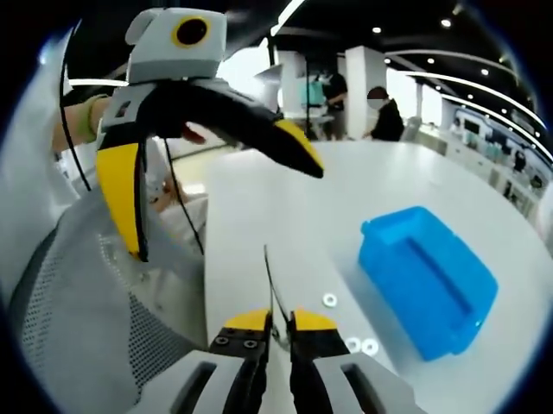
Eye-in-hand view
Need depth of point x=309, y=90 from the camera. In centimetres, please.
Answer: Approx. 147.6 centimetres.
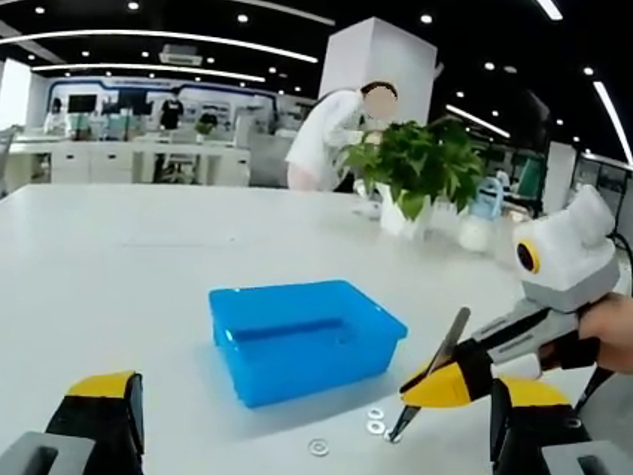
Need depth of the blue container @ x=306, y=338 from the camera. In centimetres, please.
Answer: Approx. 34.1 centimetres.
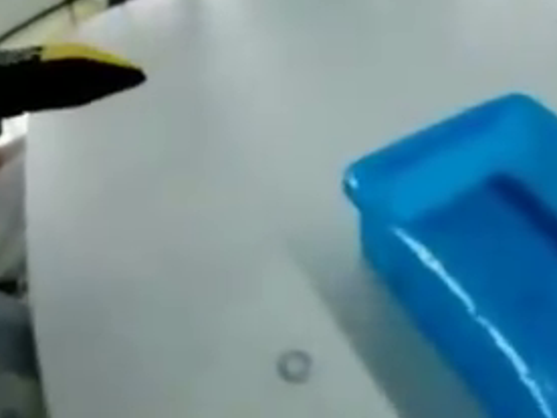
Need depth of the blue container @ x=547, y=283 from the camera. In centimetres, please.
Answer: Approx. 18.0 centimetres.
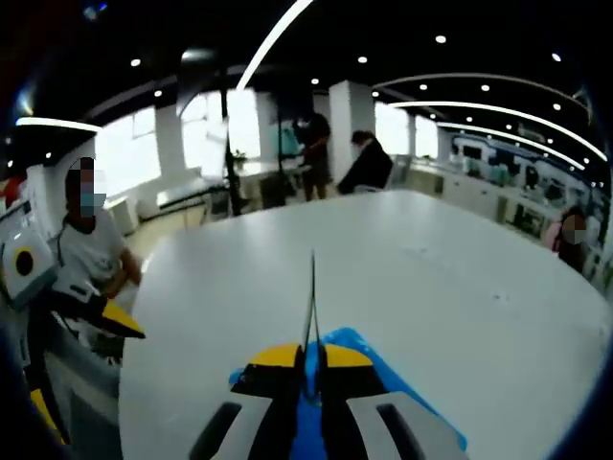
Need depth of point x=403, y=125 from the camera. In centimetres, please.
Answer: Approx. 398.5 centimetres.
